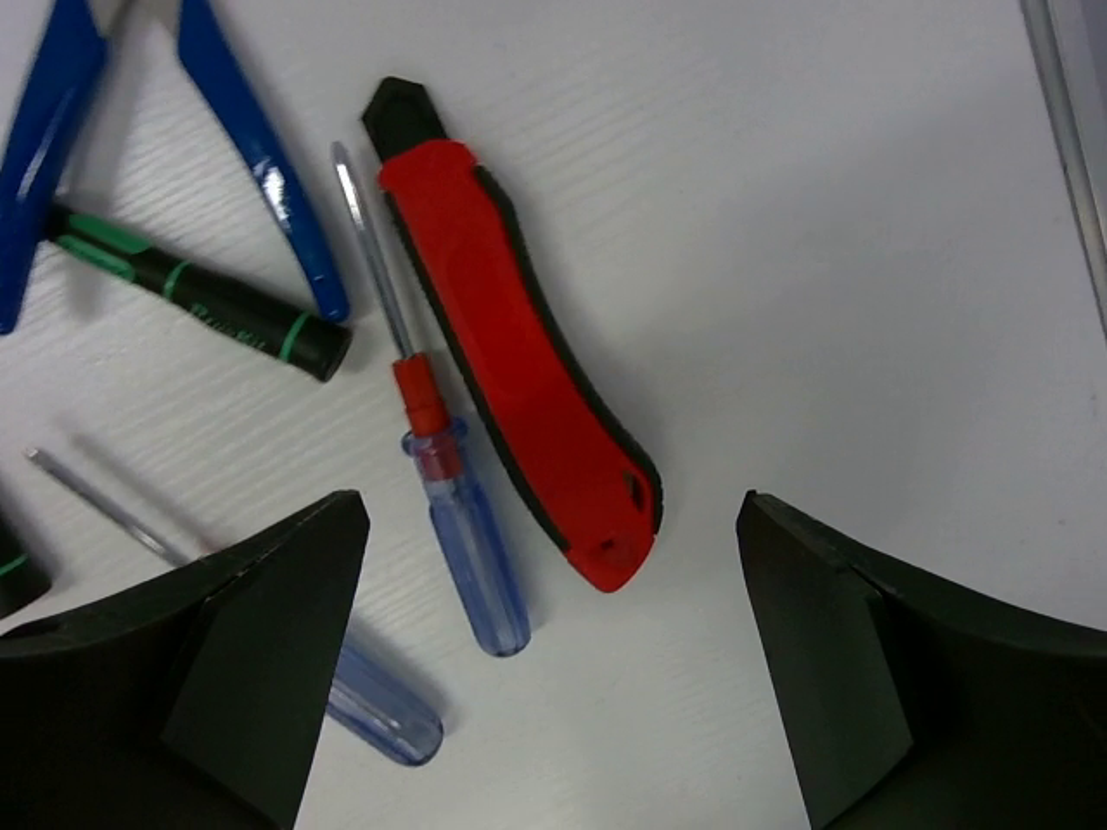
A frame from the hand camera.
Prompt: From where this photo was taken, how far away is the red cutter (millimetres)? Number only.
Response: 188

Prompt: From where this photo was taken, how far away is the blue-handled screwdriver at (x=459, y=521) (millimetres)? Number only.
Response: 207

Prompt: From where this photo was taken, how far away is the green-black screwdriver at (x=191, y=294) (millimetres)? Number only.
Response: 181

